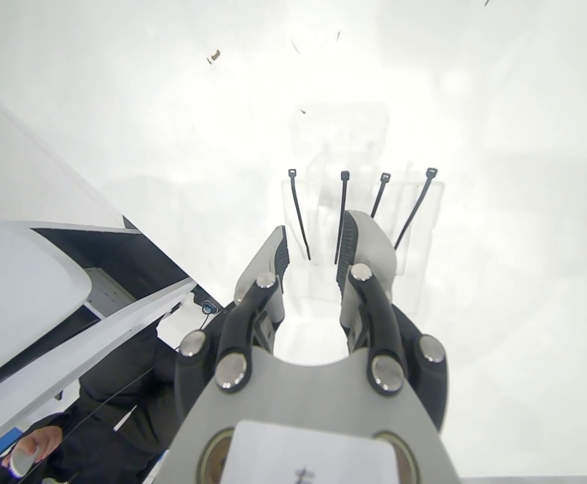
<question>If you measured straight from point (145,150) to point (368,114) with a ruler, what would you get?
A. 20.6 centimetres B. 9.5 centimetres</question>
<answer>A.</answer>
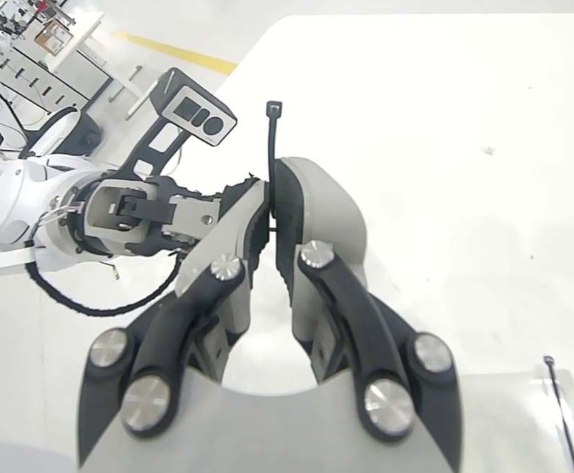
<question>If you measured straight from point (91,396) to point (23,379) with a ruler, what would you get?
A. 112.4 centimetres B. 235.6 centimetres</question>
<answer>B.</answer>
